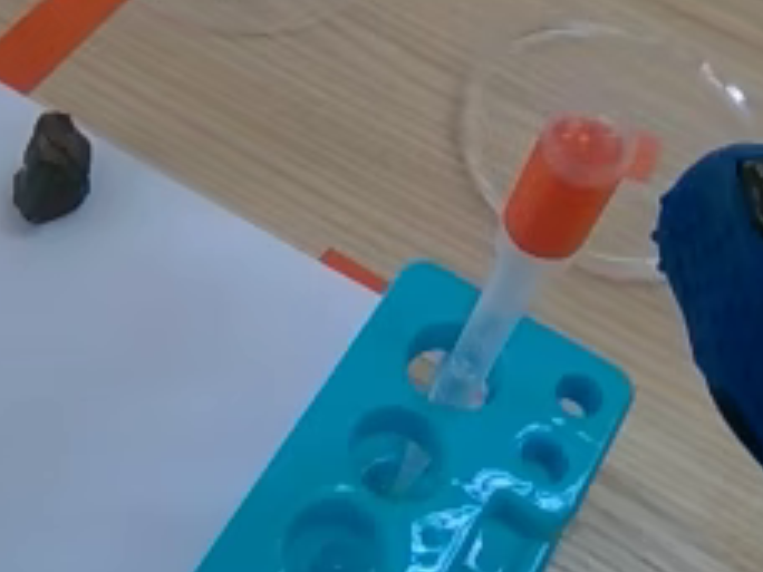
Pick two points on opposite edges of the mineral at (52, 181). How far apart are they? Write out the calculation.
True span ≈ 2.8 cm
Edges: (36, 226), (73, 125)
Span in pixels = √((73 - 36)² + (226 - 125)²) = 108 px
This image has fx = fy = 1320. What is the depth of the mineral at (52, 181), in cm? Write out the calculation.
Distance = focal length · true span / span in pixels = 1320 · 2.8 / 108 = 34.2 cm
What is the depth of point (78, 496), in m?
0.303
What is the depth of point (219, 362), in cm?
32.9
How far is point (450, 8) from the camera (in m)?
0.417
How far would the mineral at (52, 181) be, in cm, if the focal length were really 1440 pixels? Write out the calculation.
Distance = focal length · true span / span in pixels = 1440 · 2.8 / 108 = 37.3 cm
